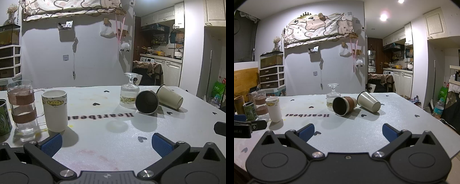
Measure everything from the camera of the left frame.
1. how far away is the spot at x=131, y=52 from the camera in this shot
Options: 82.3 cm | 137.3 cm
137.3 cm
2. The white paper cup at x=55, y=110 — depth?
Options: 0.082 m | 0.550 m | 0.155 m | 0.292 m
0.292 m
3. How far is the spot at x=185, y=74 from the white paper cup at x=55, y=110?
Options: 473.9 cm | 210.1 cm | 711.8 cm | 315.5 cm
210.1 cm
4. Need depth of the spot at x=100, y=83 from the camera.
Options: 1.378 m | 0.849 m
1.378 m
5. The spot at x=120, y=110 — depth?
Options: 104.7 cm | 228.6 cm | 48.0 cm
48.0 cm
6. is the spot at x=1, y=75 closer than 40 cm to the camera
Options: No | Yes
No
